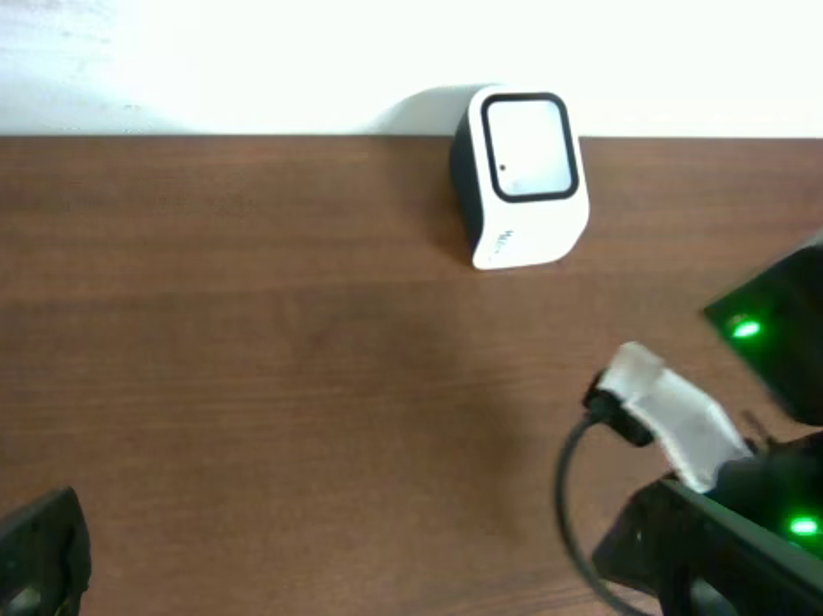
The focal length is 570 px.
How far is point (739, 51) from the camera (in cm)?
48.6
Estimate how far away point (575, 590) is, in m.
0.388
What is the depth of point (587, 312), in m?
0.485
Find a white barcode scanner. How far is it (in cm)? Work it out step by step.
Position in the image: (517, 174)
Edges: (500, 86), (535, 263)
Apparent size = sqrt((535 - 500)^2 + (263 - 86)^2) = 180 px
Actual size: about 14.5 cm
Depth = focal length * actual size / apparent size = 570 * 14.5 / 180 = 45.9 cm
